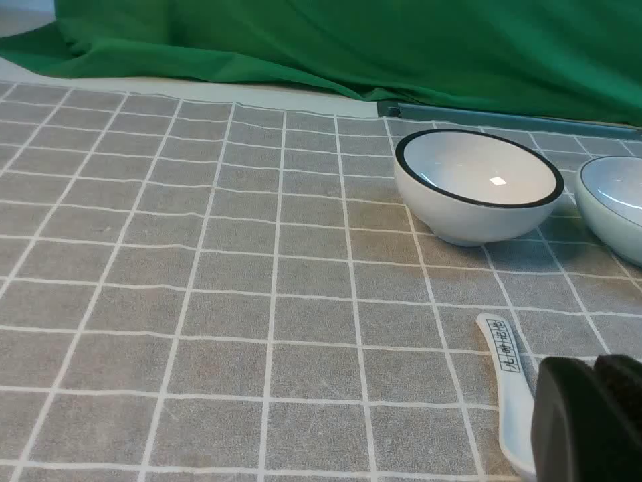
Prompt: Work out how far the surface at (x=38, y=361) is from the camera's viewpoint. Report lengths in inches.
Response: 11.5 in

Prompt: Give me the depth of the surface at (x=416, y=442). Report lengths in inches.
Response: 10.7 in

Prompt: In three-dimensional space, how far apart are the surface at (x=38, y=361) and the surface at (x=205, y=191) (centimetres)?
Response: 17.6 cm

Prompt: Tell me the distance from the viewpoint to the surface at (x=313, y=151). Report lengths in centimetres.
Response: 50.3 cm

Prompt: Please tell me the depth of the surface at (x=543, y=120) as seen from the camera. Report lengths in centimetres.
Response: 62.2 cm

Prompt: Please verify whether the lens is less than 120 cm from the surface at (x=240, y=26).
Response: yep

